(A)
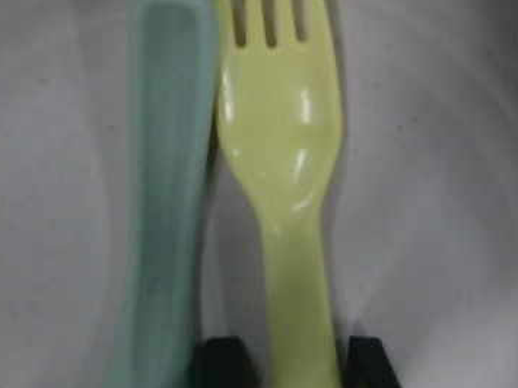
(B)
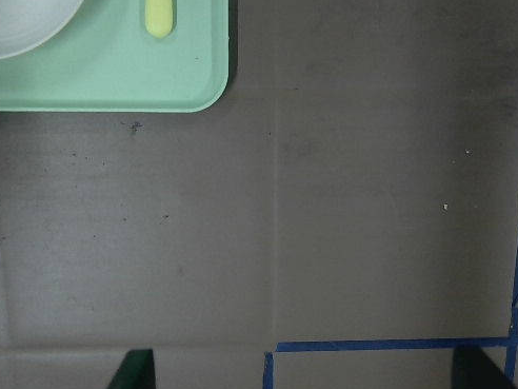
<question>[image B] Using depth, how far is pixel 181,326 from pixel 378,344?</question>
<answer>0.19 m</answer>
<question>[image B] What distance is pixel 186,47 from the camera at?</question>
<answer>0.41 m</answer>
